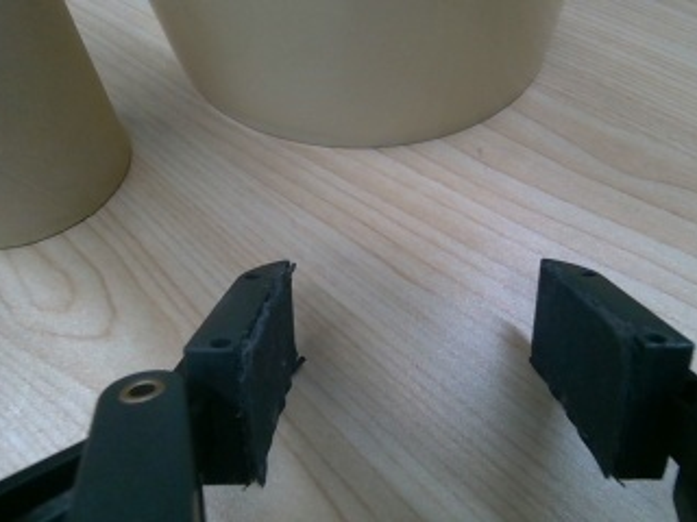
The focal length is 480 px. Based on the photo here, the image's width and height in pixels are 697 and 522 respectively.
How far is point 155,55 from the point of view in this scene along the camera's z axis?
0.555 feet

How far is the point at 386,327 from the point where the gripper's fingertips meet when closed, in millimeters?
11

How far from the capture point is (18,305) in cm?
11.9

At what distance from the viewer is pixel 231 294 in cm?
7.9

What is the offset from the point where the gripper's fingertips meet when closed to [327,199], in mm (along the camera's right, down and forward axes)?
(-21, -24, 21)

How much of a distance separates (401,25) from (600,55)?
92 mm

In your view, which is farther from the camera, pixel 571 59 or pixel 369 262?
pixel 571 59

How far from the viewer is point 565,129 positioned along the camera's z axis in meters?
0.143

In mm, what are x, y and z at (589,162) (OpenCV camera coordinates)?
(71, -29, 136)

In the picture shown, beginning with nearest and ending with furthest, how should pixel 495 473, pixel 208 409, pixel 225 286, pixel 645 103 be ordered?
pixel 208 409, pixel 495 473, pixel 225 286, pixel 645 103

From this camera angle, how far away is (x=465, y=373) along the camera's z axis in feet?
0.345

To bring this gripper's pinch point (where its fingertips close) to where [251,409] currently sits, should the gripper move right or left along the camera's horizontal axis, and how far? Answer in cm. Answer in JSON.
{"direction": "left", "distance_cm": 2.9}

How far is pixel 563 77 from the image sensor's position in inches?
6.14

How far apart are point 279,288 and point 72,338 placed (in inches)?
2.45

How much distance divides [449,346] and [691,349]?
55mm

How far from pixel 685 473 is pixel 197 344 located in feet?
0.223

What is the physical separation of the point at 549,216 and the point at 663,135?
0.052 metres

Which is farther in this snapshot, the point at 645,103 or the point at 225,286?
the point at 645,103

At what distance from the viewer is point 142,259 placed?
0.409 feet

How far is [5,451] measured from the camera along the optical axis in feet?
0.332

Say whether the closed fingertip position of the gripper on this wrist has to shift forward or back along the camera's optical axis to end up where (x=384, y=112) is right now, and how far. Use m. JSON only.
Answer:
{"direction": "forward", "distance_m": 0.020}

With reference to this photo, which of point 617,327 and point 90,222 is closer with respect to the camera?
point 617,327

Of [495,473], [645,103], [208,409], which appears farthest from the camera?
[645,103]

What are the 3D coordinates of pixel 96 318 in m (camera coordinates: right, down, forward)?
(-0.060, 0.014, 0.116)

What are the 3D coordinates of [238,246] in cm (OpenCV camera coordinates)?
(-2.9, -0.4, 12.6)

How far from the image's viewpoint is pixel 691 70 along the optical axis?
0.155 meters

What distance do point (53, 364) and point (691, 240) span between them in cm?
16.1
